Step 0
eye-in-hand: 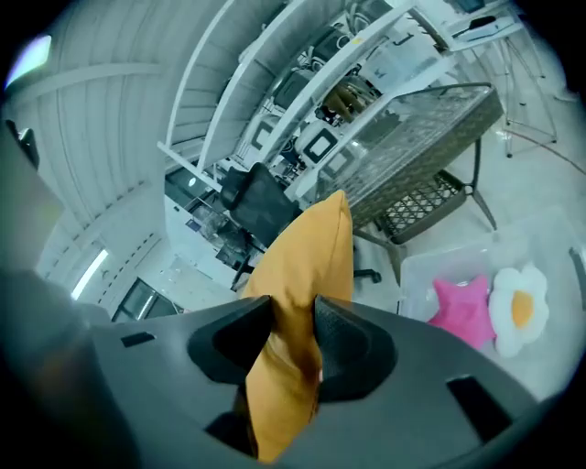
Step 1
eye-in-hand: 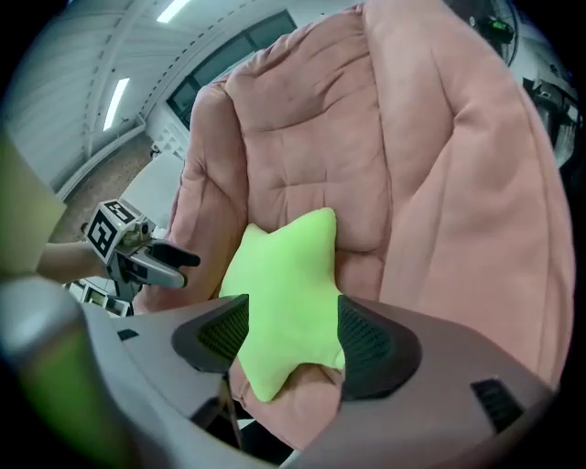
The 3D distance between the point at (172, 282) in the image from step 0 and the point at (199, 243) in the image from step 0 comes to 5ft.
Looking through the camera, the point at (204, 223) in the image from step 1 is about 1ft away.
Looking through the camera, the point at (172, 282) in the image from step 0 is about 8ft away.
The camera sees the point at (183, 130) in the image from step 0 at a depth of 3ft.
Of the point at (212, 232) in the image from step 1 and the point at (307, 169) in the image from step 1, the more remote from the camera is the point at (212, 232) in the image from step 1.
